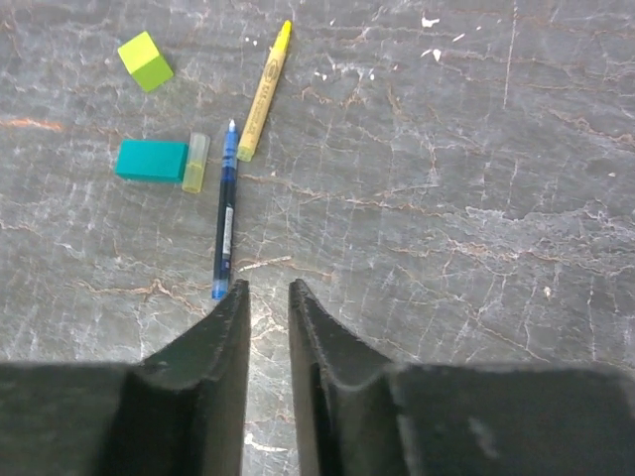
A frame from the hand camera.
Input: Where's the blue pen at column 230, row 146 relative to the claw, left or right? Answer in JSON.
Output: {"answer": "left"}
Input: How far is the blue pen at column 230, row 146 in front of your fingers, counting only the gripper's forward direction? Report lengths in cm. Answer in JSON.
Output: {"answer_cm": 14.3}
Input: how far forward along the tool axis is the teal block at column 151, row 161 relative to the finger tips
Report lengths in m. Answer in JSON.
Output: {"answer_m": 0.141}
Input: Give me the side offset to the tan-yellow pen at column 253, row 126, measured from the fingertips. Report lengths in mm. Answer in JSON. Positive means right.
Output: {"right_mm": -12}
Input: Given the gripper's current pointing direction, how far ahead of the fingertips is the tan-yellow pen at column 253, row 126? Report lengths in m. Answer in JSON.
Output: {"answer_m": 0.152}
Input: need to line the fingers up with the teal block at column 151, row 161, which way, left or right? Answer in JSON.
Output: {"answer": "left"}
